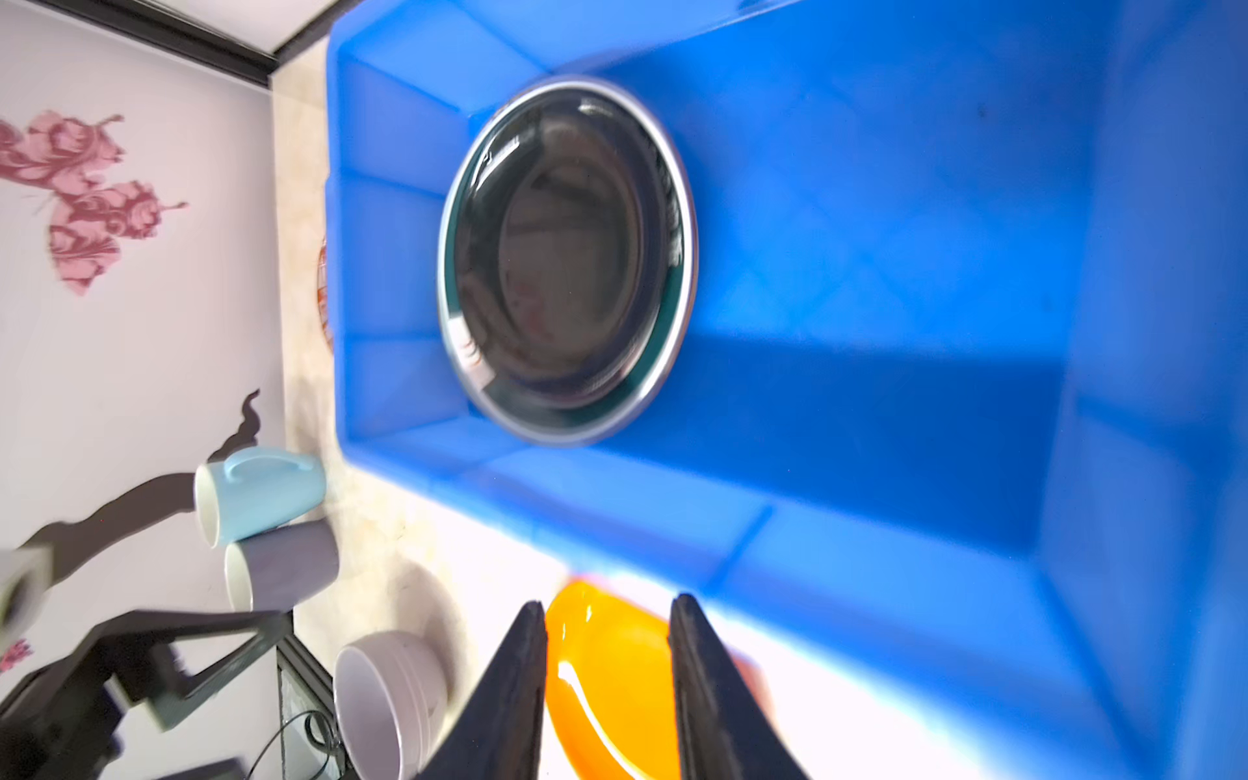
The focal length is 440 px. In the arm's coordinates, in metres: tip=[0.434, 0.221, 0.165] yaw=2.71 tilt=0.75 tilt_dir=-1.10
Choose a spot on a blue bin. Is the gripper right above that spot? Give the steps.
Blue bin: pixel (929, 461)
Going straight down, the gripper lands at: (782, 473)
Error right in the image ≈ 0.058 m
Error up in the image ≈ 0.012 m
Image right, in the arm's axes = (cos(yaw), sin(yaw)) = (cos(2.71), sin(2.71)) = (-0.908, 0.418)
Image up, in the arm's axes = (-sin(yaw), cos(yaw)) = (-0.418, -0.908)
Move = error right * image right + error up * image up = 0.058 * (-0.908, 0.418) + 0.012 * (-0.418, -0.908) = (-0.058, 0.013) m
Target = tip + move = (0.434, 0.221) + (-0.058, 0.013) = (0.376, 0.234) m
Length of the move = sqrt((-0.058)^2 + 0.013^2) = 0.059 m
Lined up (within 0.02 m)? 0.059 >= 0.02, so no
